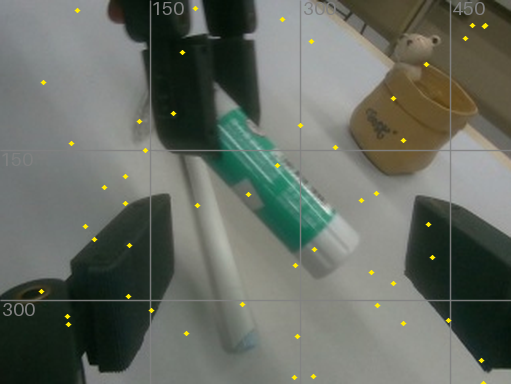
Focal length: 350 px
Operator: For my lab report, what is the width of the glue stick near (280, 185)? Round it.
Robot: Around 2 cm across.
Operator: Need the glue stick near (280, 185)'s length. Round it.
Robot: Maybe 7 cm.
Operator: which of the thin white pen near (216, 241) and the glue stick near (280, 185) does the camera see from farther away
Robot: The thin white pen, it's more distant.
